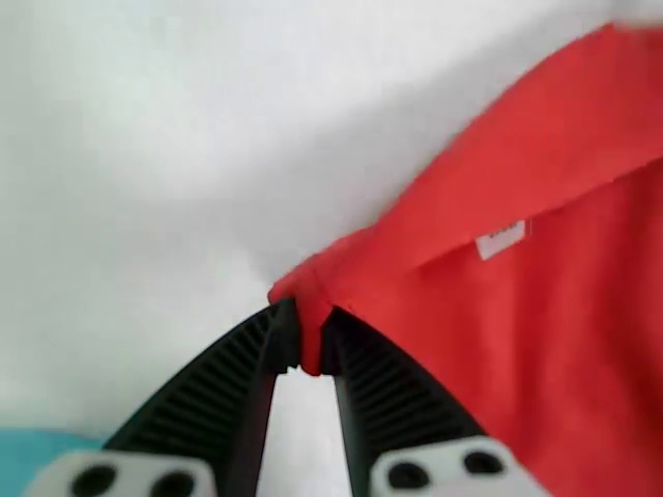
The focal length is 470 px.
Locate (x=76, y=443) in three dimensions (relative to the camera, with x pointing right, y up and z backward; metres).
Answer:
(-0.112, -0.086, -0.207)

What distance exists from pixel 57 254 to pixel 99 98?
0.221 feet

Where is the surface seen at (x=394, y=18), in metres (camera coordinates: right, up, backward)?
(0.022, 0.082, -0.166)

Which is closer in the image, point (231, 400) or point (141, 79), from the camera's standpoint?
point (231, 400)

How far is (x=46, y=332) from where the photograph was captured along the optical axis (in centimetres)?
20.6

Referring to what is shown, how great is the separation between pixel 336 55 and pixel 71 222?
0.13m

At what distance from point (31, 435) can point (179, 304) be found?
0.09 m

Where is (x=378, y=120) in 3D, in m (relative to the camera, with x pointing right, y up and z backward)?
(0.018, 0.047, -0.173)

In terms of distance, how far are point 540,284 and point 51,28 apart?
214 millimetres

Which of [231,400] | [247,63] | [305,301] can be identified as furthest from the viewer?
[247,63]

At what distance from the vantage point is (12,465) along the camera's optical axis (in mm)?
189

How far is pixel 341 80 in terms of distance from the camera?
6.78 inches

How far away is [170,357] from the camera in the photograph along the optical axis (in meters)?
0.20

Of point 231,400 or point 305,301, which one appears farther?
point 305,301

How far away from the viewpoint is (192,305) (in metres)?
0.20

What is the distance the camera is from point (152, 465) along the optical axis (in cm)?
7.3

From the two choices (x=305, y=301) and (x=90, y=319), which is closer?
(x=305, y=301)

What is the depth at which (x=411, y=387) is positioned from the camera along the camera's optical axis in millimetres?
97

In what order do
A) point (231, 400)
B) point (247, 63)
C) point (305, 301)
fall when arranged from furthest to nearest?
point (247, 63) > point (305, 301) > point (231, 400)

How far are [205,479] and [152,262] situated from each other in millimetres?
138

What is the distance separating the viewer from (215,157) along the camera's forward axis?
18.3 cm

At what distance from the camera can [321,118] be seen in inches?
6.90
